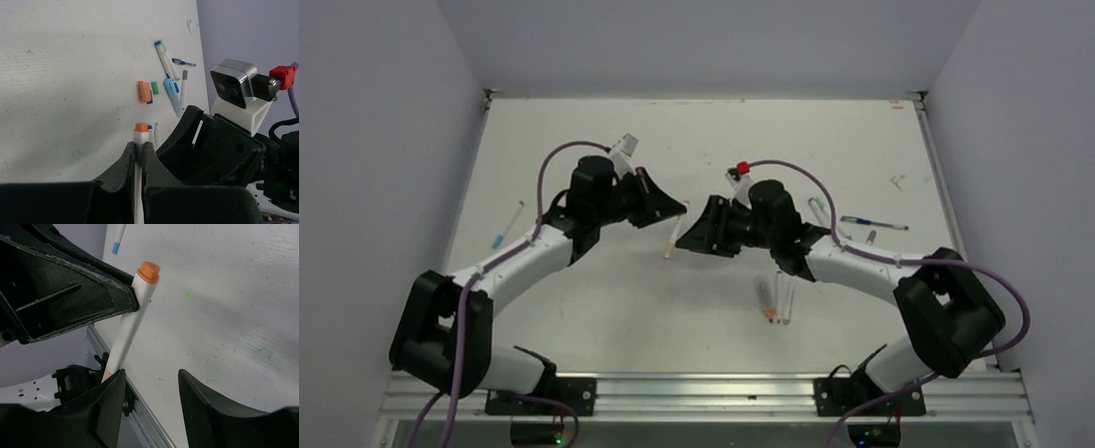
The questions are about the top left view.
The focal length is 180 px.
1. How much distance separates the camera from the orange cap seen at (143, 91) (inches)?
The camera is 14.7 in from the orange cap seen at (143, 91).
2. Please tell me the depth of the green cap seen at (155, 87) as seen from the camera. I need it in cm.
About 41.8 cm.
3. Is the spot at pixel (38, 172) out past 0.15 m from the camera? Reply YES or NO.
YES
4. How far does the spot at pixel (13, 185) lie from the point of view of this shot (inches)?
Looks like 1.3 in.
